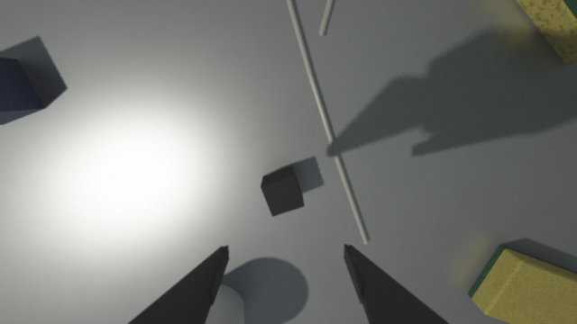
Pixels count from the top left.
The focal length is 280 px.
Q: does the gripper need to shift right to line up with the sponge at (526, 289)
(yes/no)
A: yes
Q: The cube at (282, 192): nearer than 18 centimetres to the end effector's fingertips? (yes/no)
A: yes
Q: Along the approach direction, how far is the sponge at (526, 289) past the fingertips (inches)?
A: 3.1 inches
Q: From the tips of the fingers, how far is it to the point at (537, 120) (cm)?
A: 25.7 centimetres
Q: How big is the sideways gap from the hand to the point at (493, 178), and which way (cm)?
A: 19.6 centimetres right
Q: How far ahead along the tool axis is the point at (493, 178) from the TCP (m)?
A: 0.104 metres
